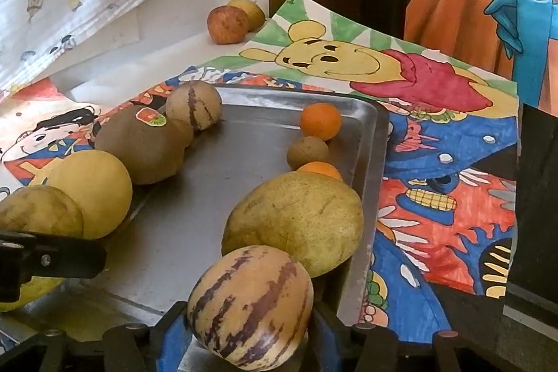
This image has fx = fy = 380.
| the striped fruit located at (x=250, y=303) breadth | 0.039 m |
| more distant of the small orange fruit located at (x=321, y=121) / the striped fruit located at (x=250, y=303) | the small orange fruit |
| depth reading for the large green-yellow fruit located at (x=307, y=214) | 0.161 m |
| the yellow round fruit located at (x=93, y=178) depth (from camera) | 0.197 m |
